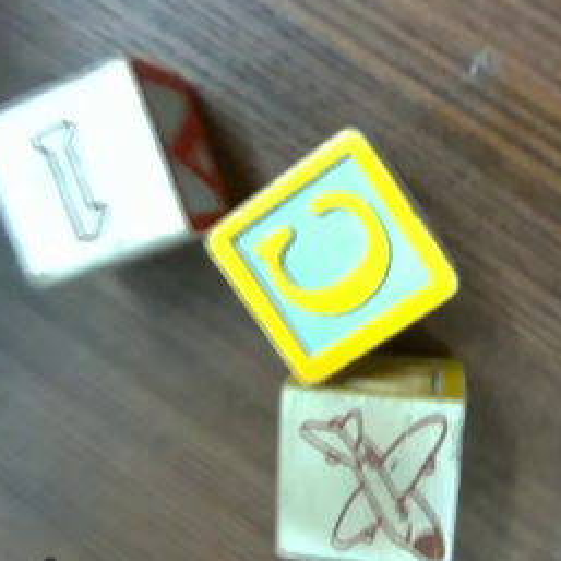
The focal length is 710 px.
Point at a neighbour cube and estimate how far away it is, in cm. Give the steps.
Pixel: (328, 258)
Endpoints: (253, 313), (411, 203)
Apparent size = √((411 − 253)² + (313 − 203)²) = 193 px
True size ≈ 2.9 cm
Depth = focal length × true size ÷ apparent size = 710 × 2.9 ÷ 193 = 10.7 cm
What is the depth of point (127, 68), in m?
0.108
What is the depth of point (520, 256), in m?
0.130
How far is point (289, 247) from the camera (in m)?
0.108
